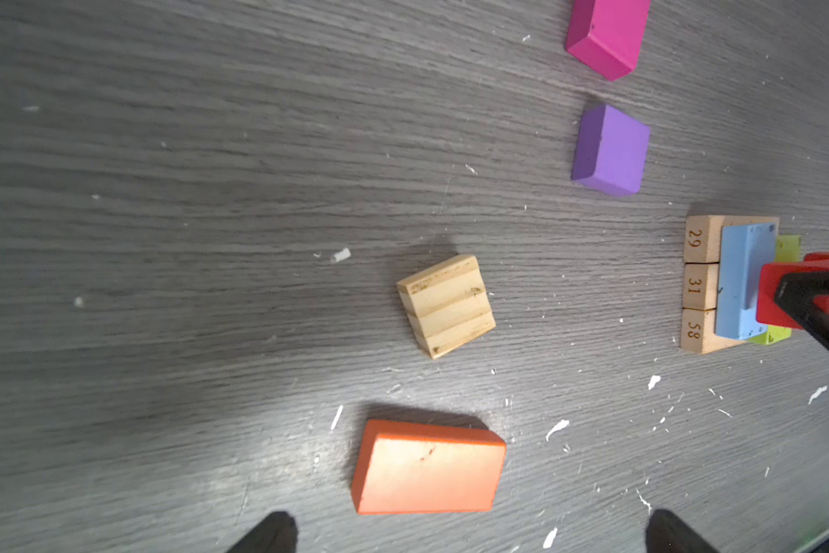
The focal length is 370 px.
Which horizontal direction in the camera image points from the tan cube located at (443,294) toward the blue block located at (748,243): left or right?
=> right
After rotating the image 180 degrees, would the orange block located at (425,468) be shown lower than the blue block located at (748,243)?
=> no
If you numbered the blue block located at (748,243) and the tan cube located at (443,294) from right to left, which would get number 1: the tan cube located at (443,294) or the blue block located at (748,243)?
=> the blue block
If the screen darkens row by row starting at the top, which of the orange block located at (425,468) or the purple block located at (614,138) goes dark first?
=> the purple block
Suppose the orange block located at (425,468) stays put and the purple block located at (614,138) is blown toward it. Would the purple block located at (614,138) drift to the right in the photo?
=> no
If you stood in front of the camera facing into its lens, which hand would be on the side of the magenta block located at (607,26): left or right?
=> left
